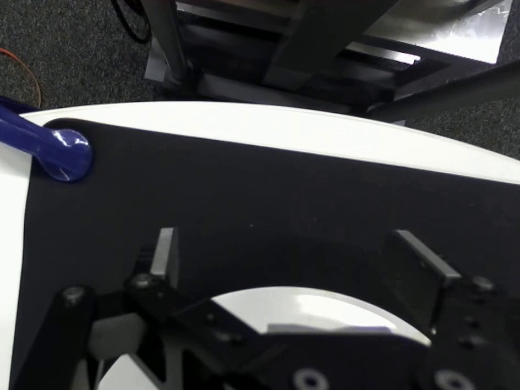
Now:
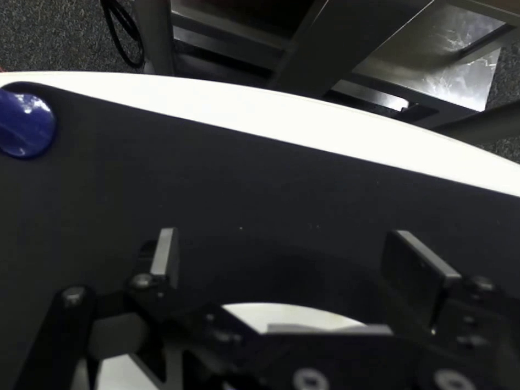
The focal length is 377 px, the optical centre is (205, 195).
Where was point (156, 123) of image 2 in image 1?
[175, 143]
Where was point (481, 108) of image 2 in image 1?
[493, 60]
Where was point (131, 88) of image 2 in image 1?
[153, 115]
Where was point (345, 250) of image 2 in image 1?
[342, 237]
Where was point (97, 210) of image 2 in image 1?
[133, 220]
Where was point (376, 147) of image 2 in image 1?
[366, 147]
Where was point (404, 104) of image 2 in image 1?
[416, 57]
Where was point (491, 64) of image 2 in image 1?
[504, 11]
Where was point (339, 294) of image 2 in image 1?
[338, 274]
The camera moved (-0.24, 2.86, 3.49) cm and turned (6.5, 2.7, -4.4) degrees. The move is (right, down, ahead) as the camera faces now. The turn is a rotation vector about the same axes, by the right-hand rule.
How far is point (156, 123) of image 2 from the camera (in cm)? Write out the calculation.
Same point in image 1: (175, 143)
Lens distortion: small
Corrected for the turn = (175, 143) rotated by (-6.5, -2.7, 4.4) degrees = (160, 183)
Disparity in y = 183 - 123 = 60 px
Pixels from centre = 183 - 195 = -12 px
Depth = (focal length · move down - pixels from centre · move ahead) / disparity = (377 · 2.86 - (-12) · 3.49) / 60 = (1078.22 - (-41.88)) / 60 = 1120.1 / 60 = 18.7 cm
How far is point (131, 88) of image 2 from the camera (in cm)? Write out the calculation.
Same point in image 1: (153, 115)
Lens distortion: small
Corrected for the turn = (153, 115) rotated by (-6.5, -2.7, 4.4) degrees = (140, 154)
Disparity in y = 154 - 88 = 66 px
Pixels from centre = 154 - 195 = -41 px
Depth = (focal length · move down - pixels from centre · move ahead) / disparity = (377 · 2.86 - (-41) · 3.49) / 66 = (1078.22 - (-143.09)) / 66 = 1221.31 / 66 = 18.5 cm
